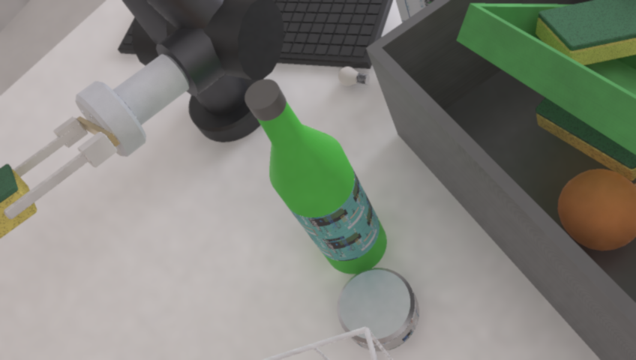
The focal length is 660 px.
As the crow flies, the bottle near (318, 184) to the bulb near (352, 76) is 31.8 cm.
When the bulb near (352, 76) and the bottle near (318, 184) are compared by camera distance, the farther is the bulb.
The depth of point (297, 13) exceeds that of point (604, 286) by 47.0 cm.
